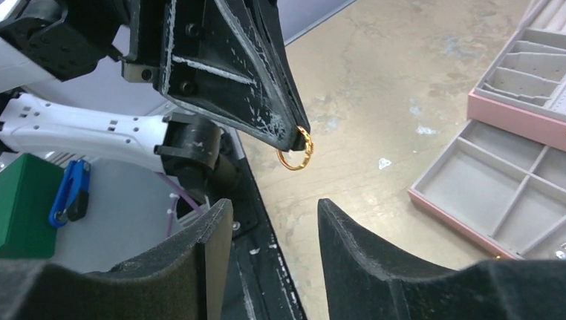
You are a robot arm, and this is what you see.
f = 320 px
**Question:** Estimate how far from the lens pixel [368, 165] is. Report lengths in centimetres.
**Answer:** 44.7

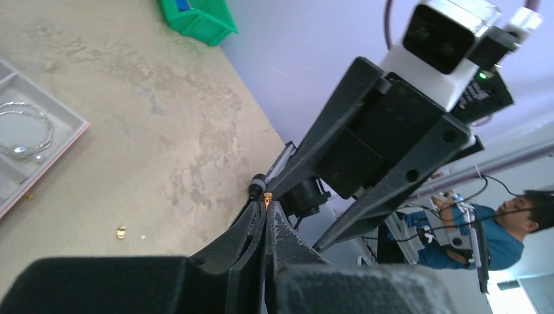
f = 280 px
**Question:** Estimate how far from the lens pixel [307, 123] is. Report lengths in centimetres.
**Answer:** 83.3

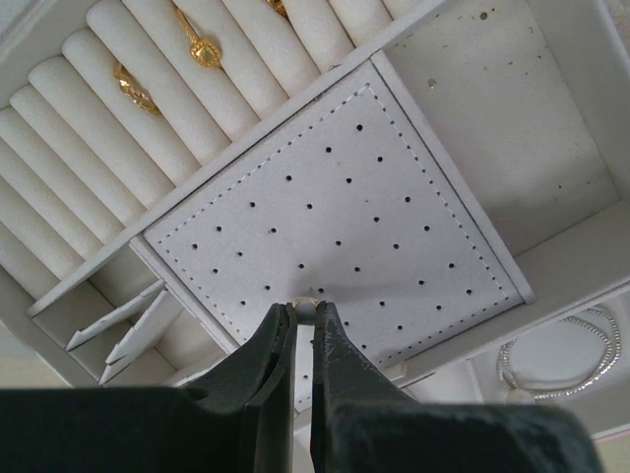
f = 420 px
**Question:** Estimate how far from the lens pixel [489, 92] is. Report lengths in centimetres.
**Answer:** 15.1

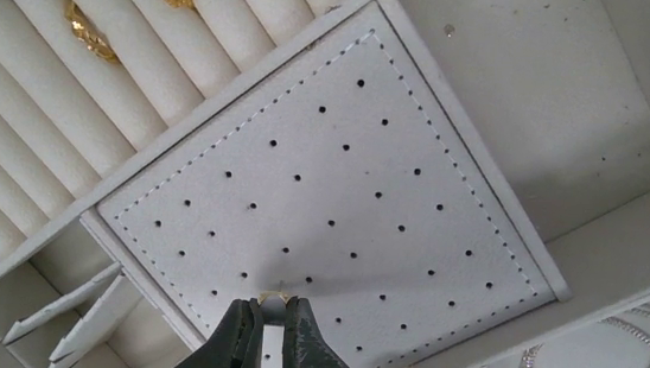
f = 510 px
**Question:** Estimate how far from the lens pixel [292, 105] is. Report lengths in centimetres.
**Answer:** 13.7

